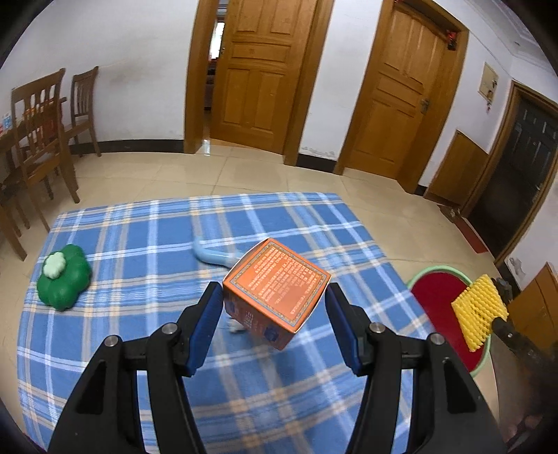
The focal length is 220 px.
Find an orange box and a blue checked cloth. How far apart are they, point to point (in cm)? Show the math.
Orange box: at (272, 290), depth ≈ 10.8 cm
Blue checked cloth: at (256, 397), depth ≈ 14.9 cm
Offset across the image ≈ 11.9 cm
Depth offset = 14.9 - 10.8 = 4.1 cm
Total distance = sqrt(offset across the image^2 + depth offset^2) = sqrt(11.9^2 + 4.1^2) = 12.6 cm
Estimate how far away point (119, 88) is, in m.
1.161
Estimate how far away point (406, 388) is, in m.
0.158
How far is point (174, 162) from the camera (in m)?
1.553
